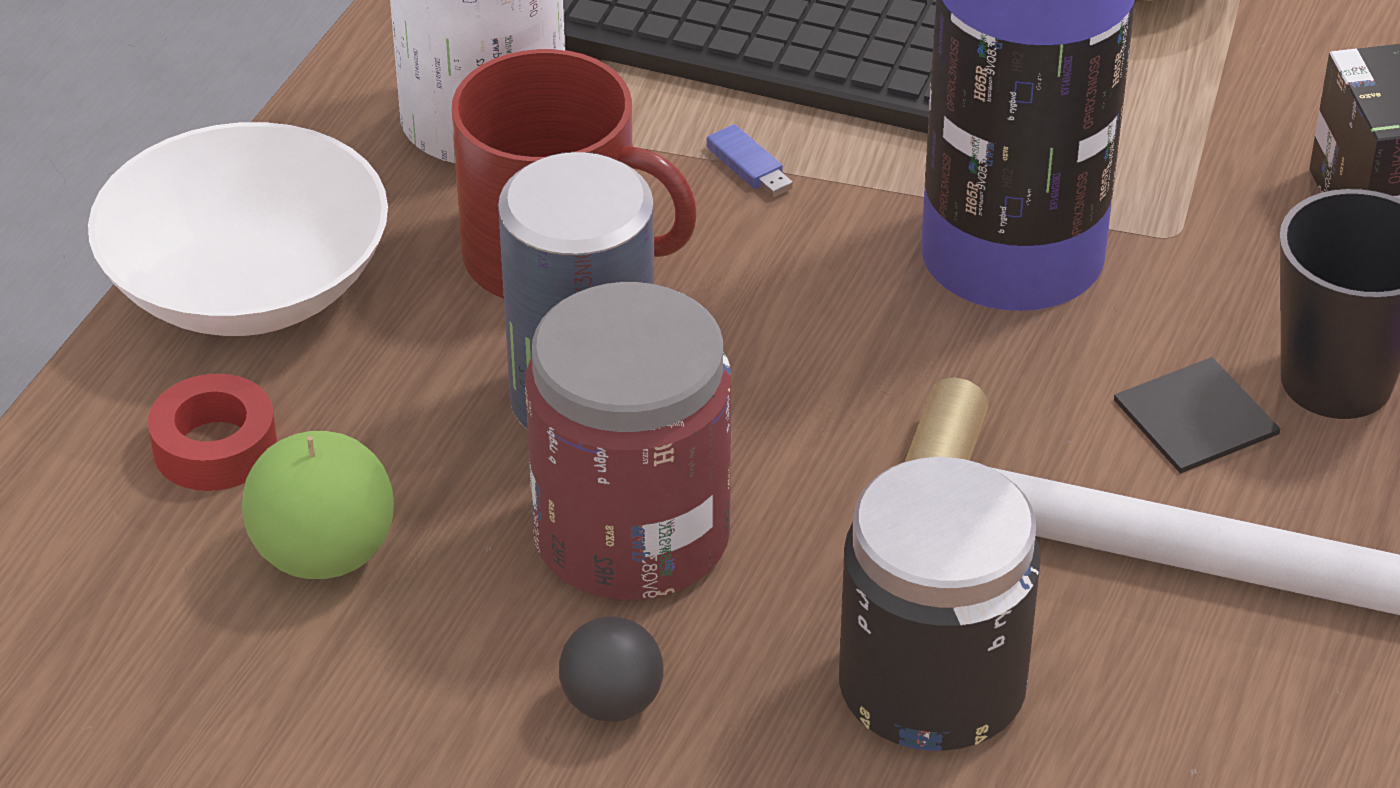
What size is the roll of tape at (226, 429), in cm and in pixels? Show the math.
Physical span ~ 5.4 cm
Opposite edges: (151, 442), (274, 422)
Span in the image = sqrt((274 - 151)**2 + (442 - 422)**2) = 125 px
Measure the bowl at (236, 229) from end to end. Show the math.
Physical span ~ 13.6 cm
Opposite edges: (88, 229), (383, 229)
Span in the image = 383 - 88 = 295 px
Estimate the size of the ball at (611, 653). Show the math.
Physical span ~ 4.2 cm
Opposite edges: (611, 616), (611, 721)
Span in the image = 721 - 616 = 105 px
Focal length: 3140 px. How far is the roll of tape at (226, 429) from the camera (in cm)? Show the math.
Distance = focal length * physical span / span in the image = 3140 * 5.4 / 125 = 135.6 cm
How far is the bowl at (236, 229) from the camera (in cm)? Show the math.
Distance = focal length * physical span / span in the image = 3140 * 13.6 / 295 = 144.8 cm
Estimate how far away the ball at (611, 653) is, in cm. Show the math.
Distance = focal length * physical span / span in the image = 3140 * 4.2 / 105 = 125.6 cm
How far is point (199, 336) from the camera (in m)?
1.457
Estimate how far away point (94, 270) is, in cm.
266.4
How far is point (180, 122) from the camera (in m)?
2.809
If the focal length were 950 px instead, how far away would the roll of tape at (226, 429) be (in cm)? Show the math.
Distance = focal length * physical span / span in the image = 950 * 5.4 / 125 = 41.0 cm
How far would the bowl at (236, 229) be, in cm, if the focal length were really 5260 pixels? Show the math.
Distance = focal length * physical span / span in the image = 5260 * 13.6 / 295 = 242.5 cm
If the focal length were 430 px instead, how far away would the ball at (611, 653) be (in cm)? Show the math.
Distance = focal length * physical span / span in the image = 430 * 4.2 / 105 = 17.2 cm
